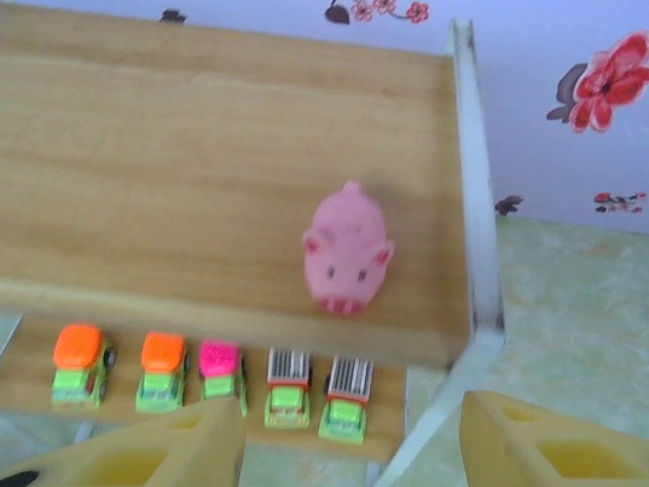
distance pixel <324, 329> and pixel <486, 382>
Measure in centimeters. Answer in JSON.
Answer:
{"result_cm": 39.4}
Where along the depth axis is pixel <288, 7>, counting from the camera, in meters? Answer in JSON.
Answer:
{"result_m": 0.457}
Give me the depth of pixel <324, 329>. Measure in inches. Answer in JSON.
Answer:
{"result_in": 7.0}
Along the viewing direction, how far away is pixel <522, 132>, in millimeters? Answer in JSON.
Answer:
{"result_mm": 533}
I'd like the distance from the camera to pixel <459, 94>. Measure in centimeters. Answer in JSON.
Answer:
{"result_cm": 22.5}
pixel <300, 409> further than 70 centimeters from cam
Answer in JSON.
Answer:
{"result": false}
